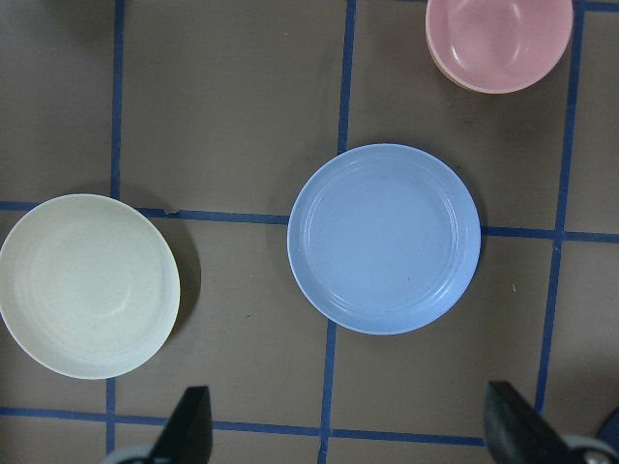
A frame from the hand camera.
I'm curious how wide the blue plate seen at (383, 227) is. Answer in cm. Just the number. 20.3
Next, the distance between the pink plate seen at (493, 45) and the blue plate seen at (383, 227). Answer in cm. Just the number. 21.9
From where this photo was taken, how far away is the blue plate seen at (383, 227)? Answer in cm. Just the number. 48.7
